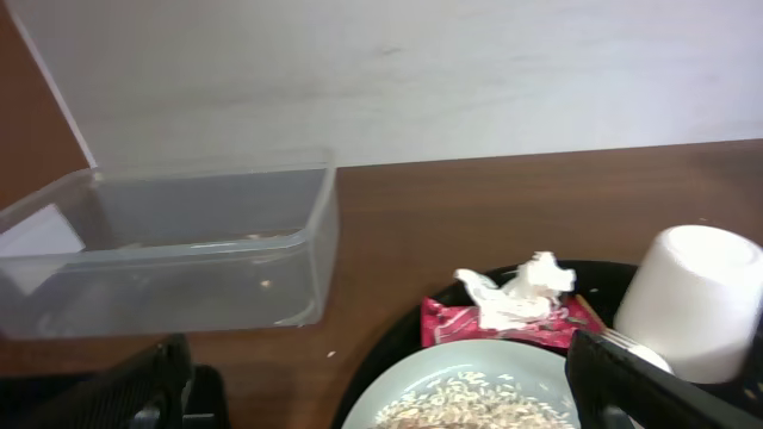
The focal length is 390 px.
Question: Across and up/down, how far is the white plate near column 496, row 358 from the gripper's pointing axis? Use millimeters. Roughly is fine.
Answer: The sideways and vertical offset from the gripper's axis to the white plate near column 496, row 358 is 81 mm to the right and 138 mm down.

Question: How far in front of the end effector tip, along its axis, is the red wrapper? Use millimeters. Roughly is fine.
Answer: The red wrapper: 164 mm.

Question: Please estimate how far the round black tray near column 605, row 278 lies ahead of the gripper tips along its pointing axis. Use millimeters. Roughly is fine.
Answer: Around 204 mm forward.

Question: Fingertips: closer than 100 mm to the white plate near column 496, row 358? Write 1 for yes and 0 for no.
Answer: 0

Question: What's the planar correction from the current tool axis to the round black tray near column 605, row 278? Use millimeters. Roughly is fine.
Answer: It's 192 mm to the right and 123 mm down.

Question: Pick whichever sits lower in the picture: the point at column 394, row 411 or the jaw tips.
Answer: In the picture, the point at column 394, row 411 appears lower than the jaw tips.

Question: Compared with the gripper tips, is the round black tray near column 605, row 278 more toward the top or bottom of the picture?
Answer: The round black tray near column 605, row 278 is closer to the top edge than the gripper tips.

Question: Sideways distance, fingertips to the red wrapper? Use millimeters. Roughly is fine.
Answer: Close to 52 mm to the right.

